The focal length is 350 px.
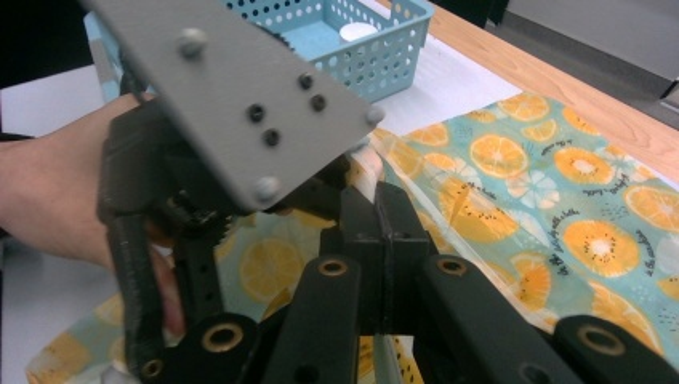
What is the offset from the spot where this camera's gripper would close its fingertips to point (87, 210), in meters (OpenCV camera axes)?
(-0.102, 0.000, 0.016)

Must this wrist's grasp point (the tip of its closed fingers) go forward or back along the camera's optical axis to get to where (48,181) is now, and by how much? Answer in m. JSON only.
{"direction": "forward", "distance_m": 0.021}

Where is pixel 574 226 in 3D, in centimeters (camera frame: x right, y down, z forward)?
(18.1, 2.7, 26.6)

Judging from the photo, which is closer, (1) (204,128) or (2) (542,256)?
(1) (204,128)

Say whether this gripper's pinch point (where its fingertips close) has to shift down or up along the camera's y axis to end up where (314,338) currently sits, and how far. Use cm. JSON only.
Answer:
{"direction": "down", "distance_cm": 2.1}

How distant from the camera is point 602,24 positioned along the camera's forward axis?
1378 millimetres

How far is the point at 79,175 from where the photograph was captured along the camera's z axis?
12.9 cm

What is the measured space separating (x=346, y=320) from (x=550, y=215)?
0.262 meters

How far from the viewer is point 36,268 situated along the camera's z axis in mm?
269

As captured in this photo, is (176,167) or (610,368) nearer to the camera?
(610,368)

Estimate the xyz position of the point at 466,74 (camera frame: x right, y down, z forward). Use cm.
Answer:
(15.0, -13.7, 40.5)

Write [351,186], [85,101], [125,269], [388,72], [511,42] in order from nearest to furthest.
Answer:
[125,269] < [351,186] < [388,72] < [85,101] < [511,42]

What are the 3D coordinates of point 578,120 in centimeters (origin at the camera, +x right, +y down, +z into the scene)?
(23.0, -6.8, 33.1)

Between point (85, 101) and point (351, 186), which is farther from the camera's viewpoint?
point (85, 101)

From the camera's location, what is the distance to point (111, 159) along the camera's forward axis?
92 millimetres

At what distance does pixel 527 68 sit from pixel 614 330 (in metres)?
0.462

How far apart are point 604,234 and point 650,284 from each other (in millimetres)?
41

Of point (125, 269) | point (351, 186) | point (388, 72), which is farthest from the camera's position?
point (388, 72)

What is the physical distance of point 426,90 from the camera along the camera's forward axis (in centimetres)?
38.7

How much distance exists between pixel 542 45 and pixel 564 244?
1713 millimetres

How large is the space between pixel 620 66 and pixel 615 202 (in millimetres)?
1515

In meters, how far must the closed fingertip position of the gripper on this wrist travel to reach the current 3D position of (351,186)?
0.027

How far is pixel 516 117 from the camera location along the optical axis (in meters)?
0.338

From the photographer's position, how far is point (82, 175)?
0.422ft

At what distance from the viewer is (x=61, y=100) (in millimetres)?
403

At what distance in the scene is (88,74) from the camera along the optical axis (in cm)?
43.5
